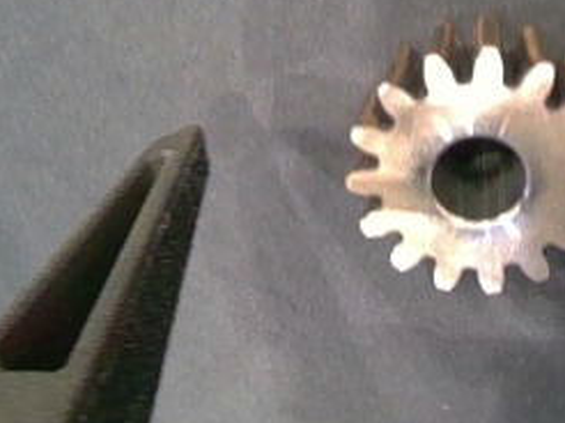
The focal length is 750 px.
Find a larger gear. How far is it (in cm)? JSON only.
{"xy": [481, 136], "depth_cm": 12.0}
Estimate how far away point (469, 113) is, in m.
0.114
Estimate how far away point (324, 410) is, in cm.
17.6
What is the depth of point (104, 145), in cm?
15.4
